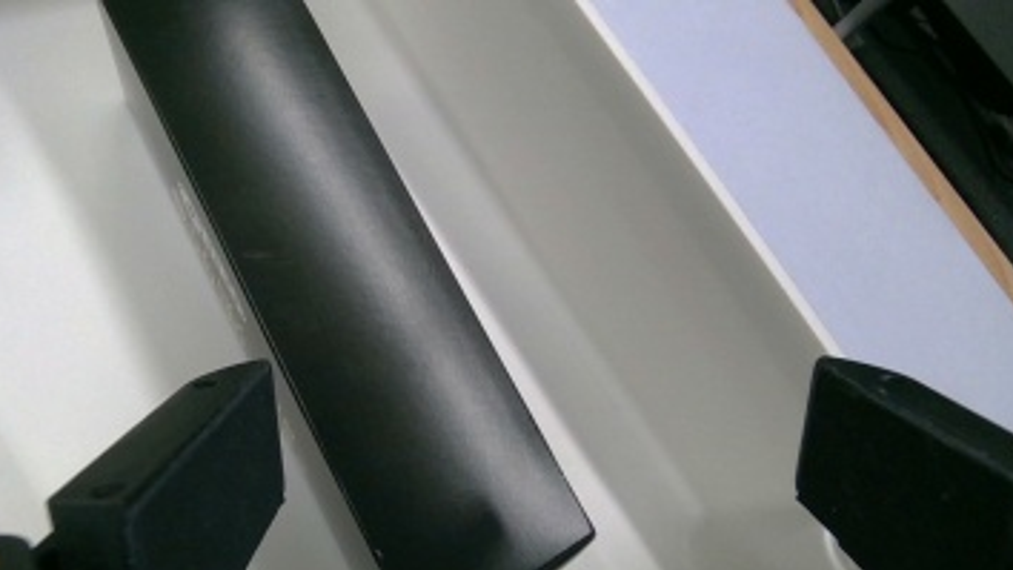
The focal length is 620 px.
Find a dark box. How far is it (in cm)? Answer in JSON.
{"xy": [316, 242], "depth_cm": 14.7}
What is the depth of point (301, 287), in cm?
14.3
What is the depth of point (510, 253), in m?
0.23
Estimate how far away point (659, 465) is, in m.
0.22
